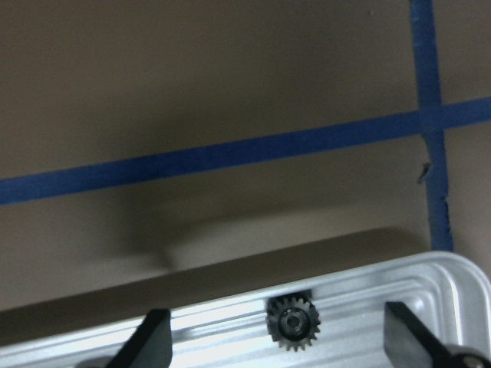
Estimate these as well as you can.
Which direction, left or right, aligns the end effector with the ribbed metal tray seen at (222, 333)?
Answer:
It's left for the ribbed metal tray.
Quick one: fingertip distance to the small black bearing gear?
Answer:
About 1.7 centimeters from the small black bearing gear.
